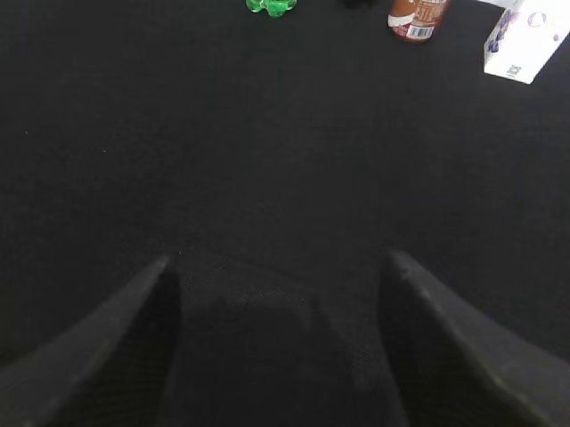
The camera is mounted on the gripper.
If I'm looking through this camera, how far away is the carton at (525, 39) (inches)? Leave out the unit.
15.2
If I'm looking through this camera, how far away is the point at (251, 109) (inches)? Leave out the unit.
14.1
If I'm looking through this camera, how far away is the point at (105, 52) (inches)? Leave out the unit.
14.9
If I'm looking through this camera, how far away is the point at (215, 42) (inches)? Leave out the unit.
15.8
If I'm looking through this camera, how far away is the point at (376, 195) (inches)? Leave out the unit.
12.8
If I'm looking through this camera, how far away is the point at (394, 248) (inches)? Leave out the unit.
11.8
